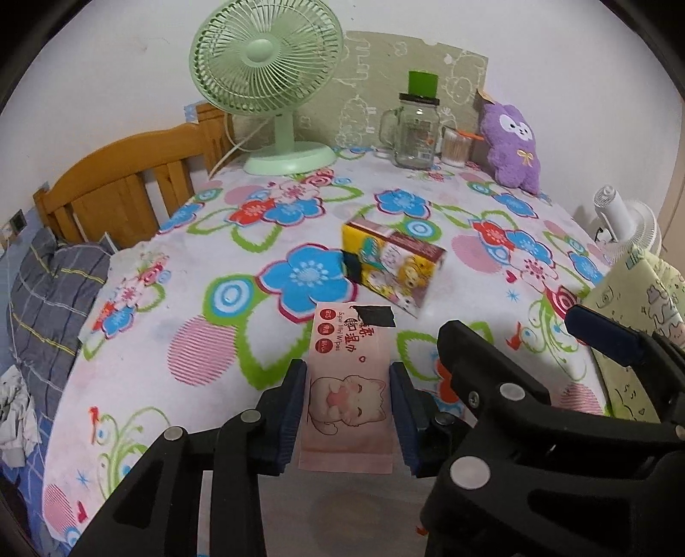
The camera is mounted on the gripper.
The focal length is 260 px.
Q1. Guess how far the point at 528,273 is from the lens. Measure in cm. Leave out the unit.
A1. 23.1

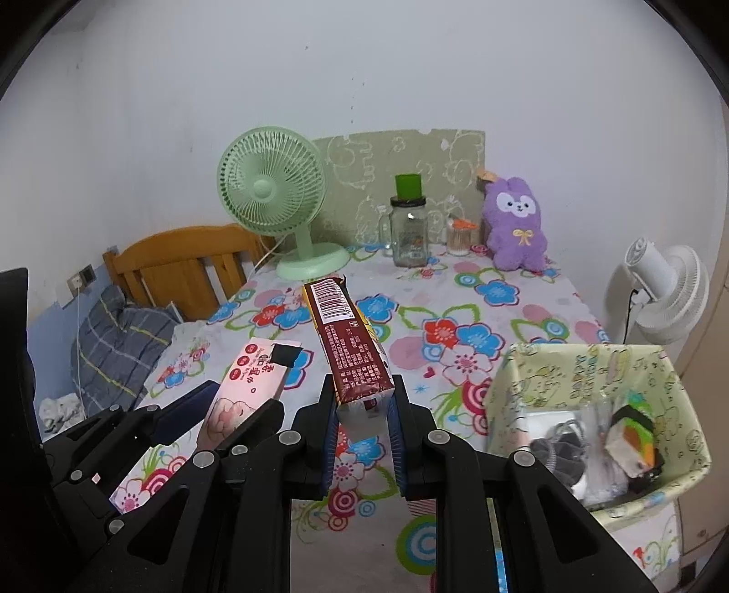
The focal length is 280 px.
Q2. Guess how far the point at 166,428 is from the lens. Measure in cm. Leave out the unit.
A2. 10.7

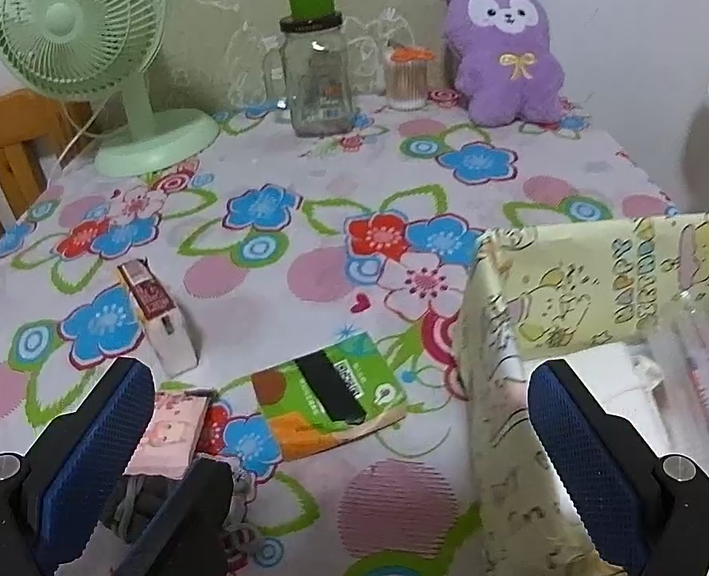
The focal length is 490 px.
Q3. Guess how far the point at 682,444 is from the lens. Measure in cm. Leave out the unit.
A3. 18.4

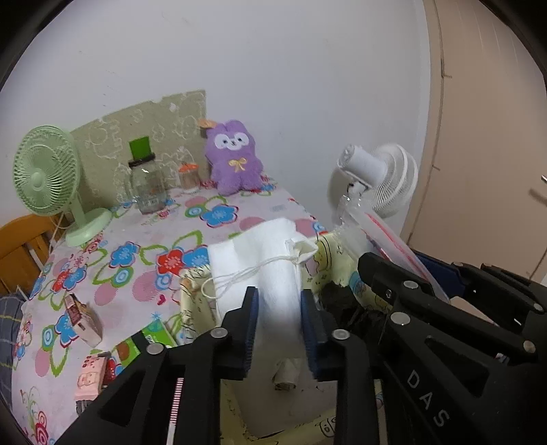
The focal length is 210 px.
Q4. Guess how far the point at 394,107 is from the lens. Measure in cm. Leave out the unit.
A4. 68.9

